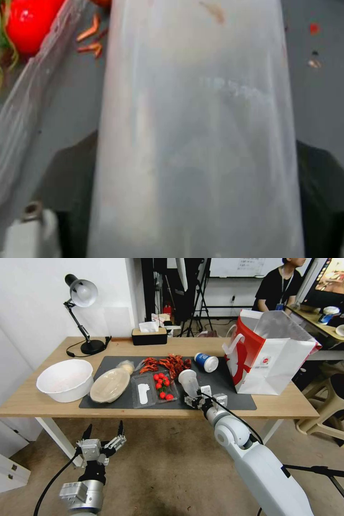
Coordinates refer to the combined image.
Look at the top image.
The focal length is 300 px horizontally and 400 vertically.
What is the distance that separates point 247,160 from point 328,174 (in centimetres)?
3.4

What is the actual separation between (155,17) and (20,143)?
9.9 centimetres

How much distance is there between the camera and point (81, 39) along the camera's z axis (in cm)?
20.5

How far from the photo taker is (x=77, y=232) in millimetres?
86

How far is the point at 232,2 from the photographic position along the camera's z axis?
93 mm

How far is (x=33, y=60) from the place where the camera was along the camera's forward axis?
17.2 centimetres

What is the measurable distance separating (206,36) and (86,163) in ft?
0.161

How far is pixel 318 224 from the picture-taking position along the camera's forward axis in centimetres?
9.0

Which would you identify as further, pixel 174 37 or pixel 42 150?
pixel 42 150

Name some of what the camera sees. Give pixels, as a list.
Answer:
- clear plastic cup [196, 113]

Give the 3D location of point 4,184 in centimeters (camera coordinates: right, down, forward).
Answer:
(-7.7, 1.9, 13.5)

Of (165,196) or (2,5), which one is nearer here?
(165,196)

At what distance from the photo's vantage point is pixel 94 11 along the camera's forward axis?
0.223 m

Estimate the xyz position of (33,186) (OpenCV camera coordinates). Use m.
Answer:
(-0.065, 0.020, 0.139)

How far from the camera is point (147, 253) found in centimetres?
7.2

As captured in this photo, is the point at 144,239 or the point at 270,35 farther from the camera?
the point at 270,35

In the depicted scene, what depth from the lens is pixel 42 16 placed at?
0.596 ft
